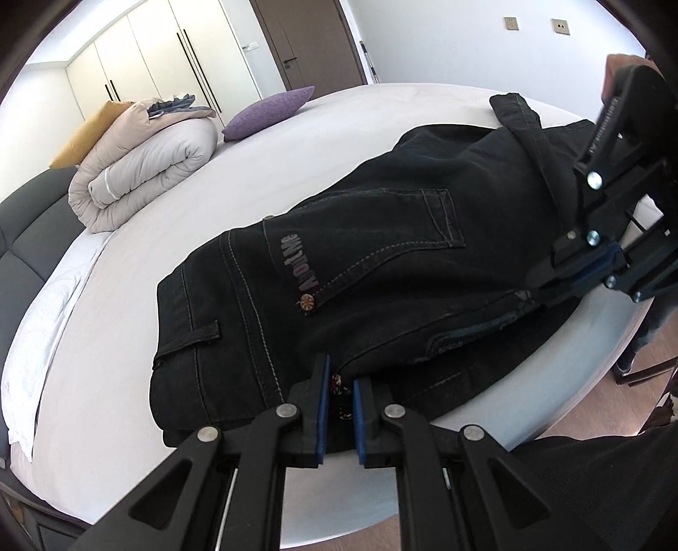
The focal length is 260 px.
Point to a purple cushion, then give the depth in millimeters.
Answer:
(267, 112), 846 millimeters

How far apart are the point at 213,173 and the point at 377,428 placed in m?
0.739

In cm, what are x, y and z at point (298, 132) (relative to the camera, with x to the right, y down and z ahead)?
(-11.3, -43.9, 61.1)

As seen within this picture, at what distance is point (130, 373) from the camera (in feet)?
0.637

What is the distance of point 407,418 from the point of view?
0.253 feet

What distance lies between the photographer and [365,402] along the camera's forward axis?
0.091m

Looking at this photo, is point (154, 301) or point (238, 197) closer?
point (154, 301)

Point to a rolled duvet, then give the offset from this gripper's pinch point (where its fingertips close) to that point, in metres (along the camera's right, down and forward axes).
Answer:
(143,170), offset (-0.715, -0.482, 0.539)

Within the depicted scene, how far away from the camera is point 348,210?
18.3 cm

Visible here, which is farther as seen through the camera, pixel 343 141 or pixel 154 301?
pixel 343 141

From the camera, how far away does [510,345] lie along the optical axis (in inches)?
4.81

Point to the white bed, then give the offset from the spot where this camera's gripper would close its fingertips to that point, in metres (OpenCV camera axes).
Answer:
[317,123], offset (-0.062, -0.512, 0.491)

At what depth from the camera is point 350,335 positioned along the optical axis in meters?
0.134

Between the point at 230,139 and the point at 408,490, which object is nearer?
the point at 408,490

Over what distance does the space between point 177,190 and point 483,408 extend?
0.899 meters

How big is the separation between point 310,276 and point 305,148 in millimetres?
415

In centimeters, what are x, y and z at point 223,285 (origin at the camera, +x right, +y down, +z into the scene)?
(-8.2, -0.5, 17.0)

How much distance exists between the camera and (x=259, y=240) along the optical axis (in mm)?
176

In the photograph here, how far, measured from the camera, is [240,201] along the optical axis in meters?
0.368

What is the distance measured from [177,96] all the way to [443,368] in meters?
1.394
